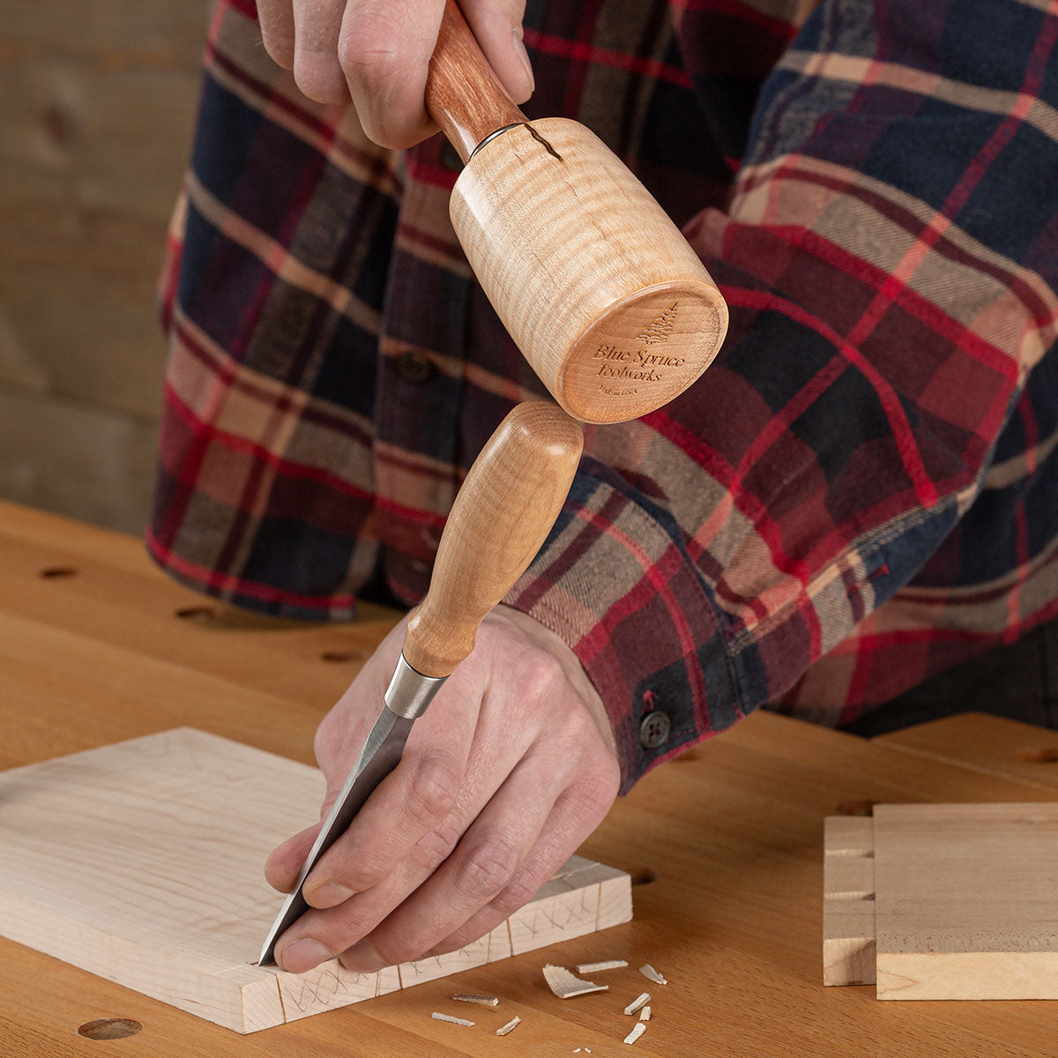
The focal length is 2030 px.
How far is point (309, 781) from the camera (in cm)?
95.7
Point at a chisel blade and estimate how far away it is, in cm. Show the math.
Location: (344, 811)
Endpoints: (259, 964), (398, 716)
Size in pixels = √((398 - 259)² + (964 - 716)²) = 284 px
Real size ≈ 10.9 cm
Depth = focal length × real size / size in pixels = 2030 × 10.9 / 284 = 77.9 cm
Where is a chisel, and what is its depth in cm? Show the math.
Location: (457, 594)
Endpoints: (263, 963), (559, 408)
Size in pixels = √((559 - 263)² + (963 - 408)²) = 629 px
Real size ≈ 22.2 cm
Depth = focal length × real size / size in pixels = 2030 × 22.2 / 629 = 71.6 cm
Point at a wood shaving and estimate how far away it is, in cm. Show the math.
Location: (568, 983)
Endpoints: (544, 975), (605, 990)
Size in pixels = √((605 - 544)² + (990 - 975)²) = 63 px
Real size ≈ 2.5 cm
Depth = focal length × real size / size in pixels = 2030 × 2.5 / 63 = 80.6 cm
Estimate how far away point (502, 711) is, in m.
0.809
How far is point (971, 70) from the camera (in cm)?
99.3
